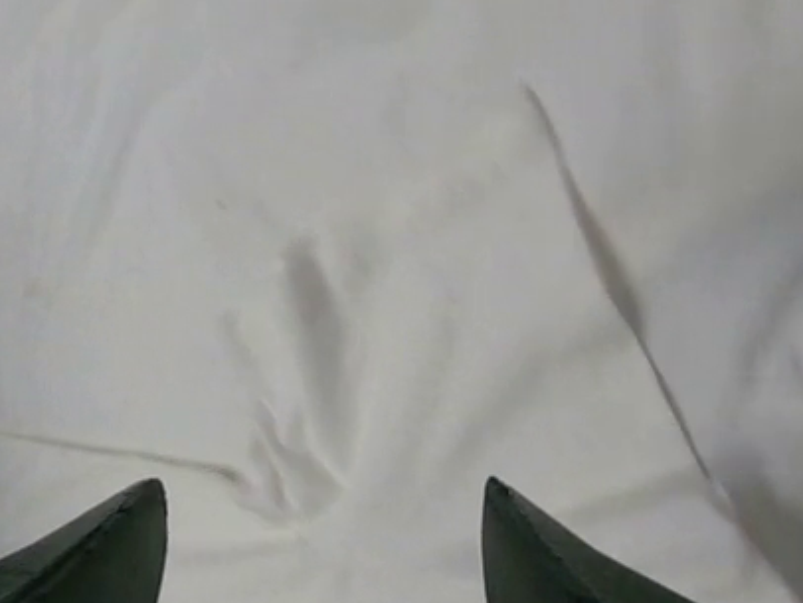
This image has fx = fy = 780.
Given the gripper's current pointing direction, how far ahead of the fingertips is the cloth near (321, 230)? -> About 17.6 centimeters
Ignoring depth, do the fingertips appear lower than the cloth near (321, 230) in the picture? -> Yes
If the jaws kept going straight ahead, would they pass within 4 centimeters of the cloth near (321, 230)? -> No
